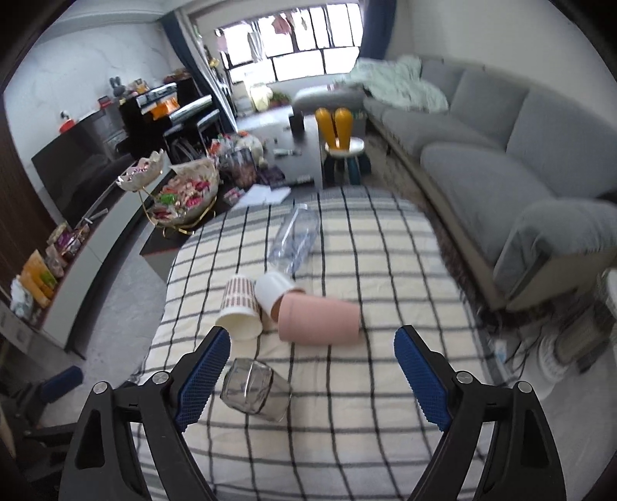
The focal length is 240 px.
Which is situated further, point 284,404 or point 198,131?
point 198,131

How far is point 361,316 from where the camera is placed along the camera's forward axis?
35.7 cm

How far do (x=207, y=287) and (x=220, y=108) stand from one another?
3.14 m

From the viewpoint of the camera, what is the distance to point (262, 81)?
11.312 feet

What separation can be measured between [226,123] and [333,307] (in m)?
3.32

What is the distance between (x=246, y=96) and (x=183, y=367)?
4.83 m

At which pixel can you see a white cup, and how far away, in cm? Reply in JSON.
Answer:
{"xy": [273, 291], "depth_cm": 33.5}

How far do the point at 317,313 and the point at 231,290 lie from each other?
5.67 inches

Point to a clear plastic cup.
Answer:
(295, 239)

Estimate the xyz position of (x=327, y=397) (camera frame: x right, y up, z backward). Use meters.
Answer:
(0.021, -0.179, -0.283)

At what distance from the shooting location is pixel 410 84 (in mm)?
1466

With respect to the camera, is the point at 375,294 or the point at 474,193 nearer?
the point at 375,294

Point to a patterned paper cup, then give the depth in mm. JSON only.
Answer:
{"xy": [240, 307], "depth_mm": 324}

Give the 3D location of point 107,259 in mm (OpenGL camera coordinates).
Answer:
(-1429, 37, -1208)

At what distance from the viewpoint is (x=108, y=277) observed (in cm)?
124.0

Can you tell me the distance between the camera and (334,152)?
1292mm

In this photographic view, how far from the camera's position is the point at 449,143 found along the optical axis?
0.92 metres

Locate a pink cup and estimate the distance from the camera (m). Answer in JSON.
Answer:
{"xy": [320, 321], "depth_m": 0.298}

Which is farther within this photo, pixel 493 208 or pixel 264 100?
pixel 264 100

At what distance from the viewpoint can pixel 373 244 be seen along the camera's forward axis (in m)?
0.45

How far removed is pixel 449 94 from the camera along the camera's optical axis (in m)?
1.29
